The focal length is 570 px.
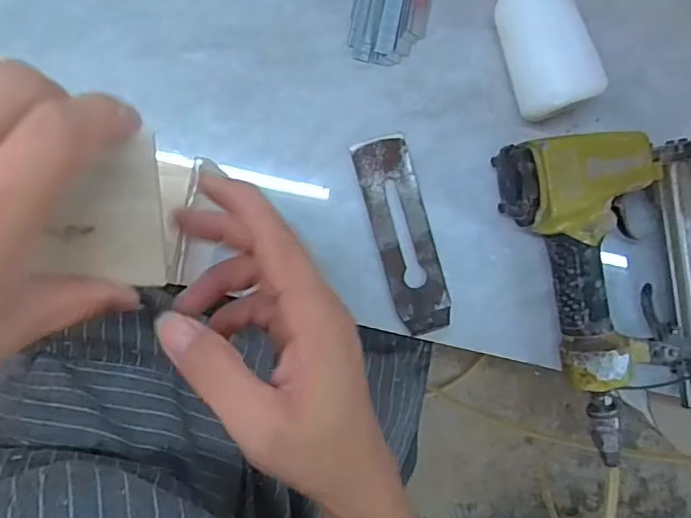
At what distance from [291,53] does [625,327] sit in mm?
349

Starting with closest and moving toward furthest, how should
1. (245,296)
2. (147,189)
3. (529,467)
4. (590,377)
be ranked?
(147,189) → (245,296) → (590,377) → (529,467)

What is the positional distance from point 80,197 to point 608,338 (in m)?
0.367

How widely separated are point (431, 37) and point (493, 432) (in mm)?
943

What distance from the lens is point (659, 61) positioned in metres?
0.471

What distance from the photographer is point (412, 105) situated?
0.447 metres

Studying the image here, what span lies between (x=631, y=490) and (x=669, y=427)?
1.390 feet

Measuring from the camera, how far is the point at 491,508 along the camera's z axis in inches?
47.45

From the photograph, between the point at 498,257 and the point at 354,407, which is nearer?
the point at 354,407

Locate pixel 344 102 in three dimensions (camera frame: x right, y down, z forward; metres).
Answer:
(-0.001, -0.121, 0.442)

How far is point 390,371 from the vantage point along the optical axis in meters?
0.462

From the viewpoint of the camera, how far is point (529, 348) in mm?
471

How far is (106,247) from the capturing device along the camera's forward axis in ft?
0.830

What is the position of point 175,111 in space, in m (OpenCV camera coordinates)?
(-0.127, -0.111, 0.432)

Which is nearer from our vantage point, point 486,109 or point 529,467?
point 486,109

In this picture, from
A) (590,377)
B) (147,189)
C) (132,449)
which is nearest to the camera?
(147,189)

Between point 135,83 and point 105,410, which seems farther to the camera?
point 135,83

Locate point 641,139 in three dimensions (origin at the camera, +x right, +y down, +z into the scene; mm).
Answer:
(215, -87, 414)

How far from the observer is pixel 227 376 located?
9.22 inches

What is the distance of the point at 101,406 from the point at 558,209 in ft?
1.116

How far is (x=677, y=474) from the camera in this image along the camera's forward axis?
1240 mm

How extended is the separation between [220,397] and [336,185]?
9.50 inches

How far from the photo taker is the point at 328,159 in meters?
0.442
